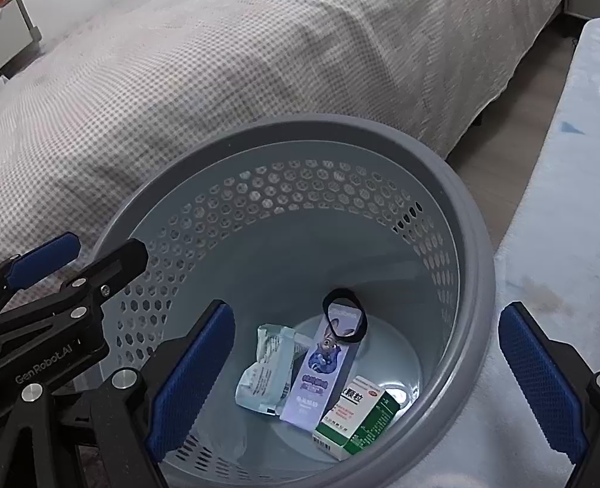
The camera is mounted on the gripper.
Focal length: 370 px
Find the distance between the spot at (87,18) and the spot at (457,363).
(a) 173.0 cm
(b) 88.6 cm
(c) 45.4 cm
(a) 173.0 cm

Find the distance between the spot at (334,417) and the spot at (379,373).
(a) 11.7 cm
(b) 7.1 cm
(b) 7.1 cm

Find the distance between the spot at (101,165) and the spot at (323,330).
(a) 54.5 cm
(b) 103.9 cm
(c) 28.5 cm
(c) 28.5 cm

How far does the camera sit from the spot at (334,417)?
(a) 51.3 cm
(b) 34.2 cm
(b) 34.2 cm

Tell me how far into the scene the spot at (101,165) sits, measured from the camera.
(a) 12.9 cm
(b) 5.9 cm
(c) 28.2 cm
(d) 2.7 cm
(c) 28.2 cm

What depth does the camera see the spot at (457,363) at?
(a) 13.2 cm
(b) 27.1 cm
(c) 6.4 cm
(a) 13.2 cm

